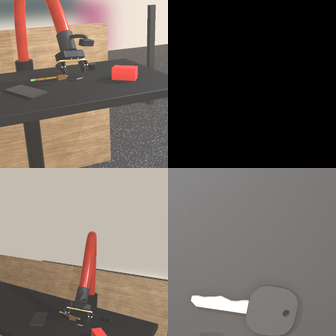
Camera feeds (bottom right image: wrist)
Q: How far is it from point <201, 218> over to point <279, 255> in inches? A rough figure will do. Just the number.
A: 2
Q: How far is it from point <231, 179> over to point <265, 329> in inches? A rough figure will do. Just the number.
A: 3
Q: How far is it from point <222, 176> over to the key near <259, 308> in inches? A rough figure will do. Just the number.
A: 3
